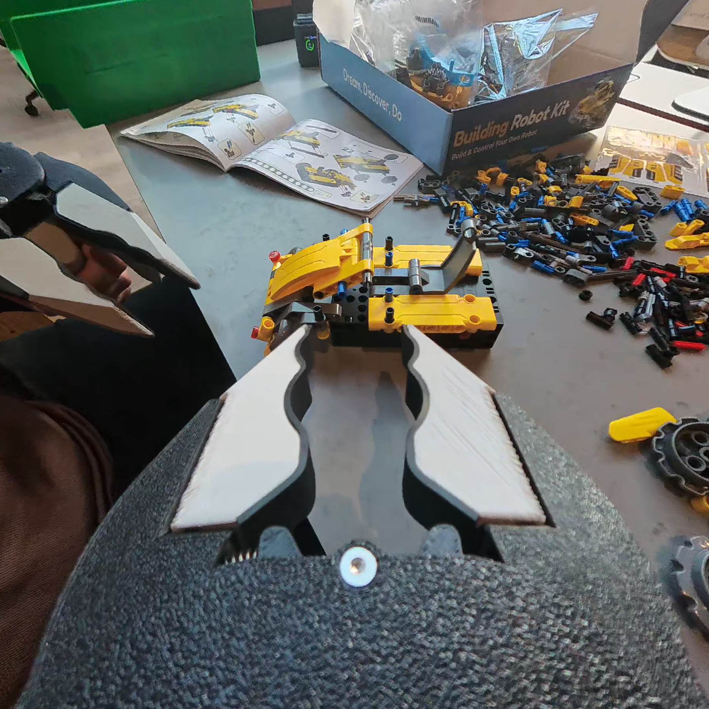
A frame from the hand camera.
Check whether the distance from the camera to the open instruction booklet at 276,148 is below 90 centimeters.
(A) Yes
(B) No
A
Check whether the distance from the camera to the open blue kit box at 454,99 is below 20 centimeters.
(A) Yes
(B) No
B
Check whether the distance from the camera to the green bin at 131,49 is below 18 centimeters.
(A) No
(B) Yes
A
